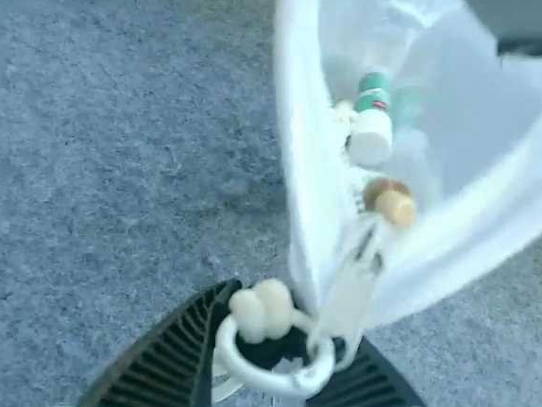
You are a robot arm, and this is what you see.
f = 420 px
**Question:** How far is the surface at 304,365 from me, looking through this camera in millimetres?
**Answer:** 99 mm

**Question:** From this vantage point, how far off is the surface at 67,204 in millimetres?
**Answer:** 265 mm

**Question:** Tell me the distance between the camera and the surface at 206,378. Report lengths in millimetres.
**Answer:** 95 mm

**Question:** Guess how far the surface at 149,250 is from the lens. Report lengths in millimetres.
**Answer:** 262 mm

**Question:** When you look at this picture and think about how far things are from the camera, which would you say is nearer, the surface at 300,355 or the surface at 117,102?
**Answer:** The surface at 300,355

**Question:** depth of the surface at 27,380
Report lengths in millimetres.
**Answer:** 212 mm

